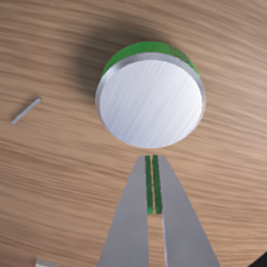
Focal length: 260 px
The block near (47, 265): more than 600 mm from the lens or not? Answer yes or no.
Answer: no
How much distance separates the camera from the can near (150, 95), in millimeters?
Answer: ~189 mm
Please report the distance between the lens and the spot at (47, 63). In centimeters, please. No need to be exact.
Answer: ~21 cm
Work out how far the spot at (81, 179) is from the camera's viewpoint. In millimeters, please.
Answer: ~295 mm
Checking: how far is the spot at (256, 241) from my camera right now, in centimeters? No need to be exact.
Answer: ~38 cm
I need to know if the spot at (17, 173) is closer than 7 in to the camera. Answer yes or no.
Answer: no
